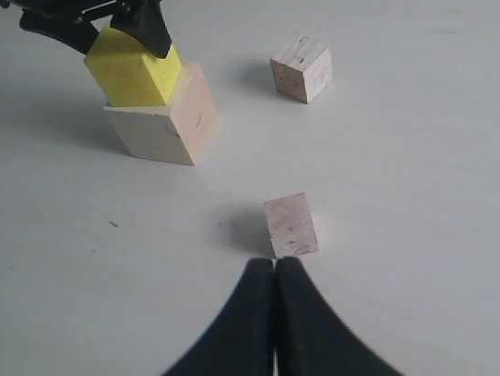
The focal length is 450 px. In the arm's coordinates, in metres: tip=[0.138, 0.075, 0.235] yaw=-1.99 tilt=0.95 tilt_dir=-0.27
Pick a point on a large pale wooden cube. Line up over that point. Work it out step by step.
Large pale wooden cube: pixel (170, 127)
Where the gripper would land: below the picture
Offset right in the picture ≈ -0.142 m
Offset up in the picture ≈ 0.243 m
Picture right, in the arm's axes = (cos(yaw), sin(yaw)) = (cos(-1.99), sin(-1.99)) = (-0.407, -0.913)
Picture up, in the arm's axes = (-sin(yaw), cos(yaw)) = (0.913, -0.407)
Move = offset right × picture right + offset up × picture up = -0.142 × (-0.407, -0.913) + 0.243 × (0.913, -0.407) = (0.280, 0.031) m
New position = tip + move = (0.138, 0.075) + (0.280, 0.031) = (0.418, 0.106) m
Length of the move = √(0.280² + 0.031²) = 0.282 m
Already lined up (within 0.02 m)? 0.282 ≥ 0.02, so no
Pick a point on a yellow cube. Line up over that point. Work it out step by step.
Yellow cube: pixel (134, 71)
Where the gripper would land: below the picture
Offset right in the picture ≈ -0.157 m
Offset up in the picture ≈ 0.263 m
Picture right, in the arm's axes = (cos(yaw), sin(yaw)) = (cos(-1.99), sin(-1.99)) = (-0.407, -0.913)
Picture up, in the arm's axes = (-sin(yaw), cos(yaw)) = (0.913, -0.407)
Move = offset right × picture right + offset up × picture up = -0.157 × (-0.407, -0.913) + 0.263 × (0.913, -0.407) = (0.304, 0.036) m
New position = tip + move = (0.138, 0.075) + (0.304, 0.036) = (0.442, 0.111) m
Length of the move = √(0.304² + 0.036²) = 0.306 m
Already lined up (within 0.02 m)? 0.306 ≥ 0.02, so no
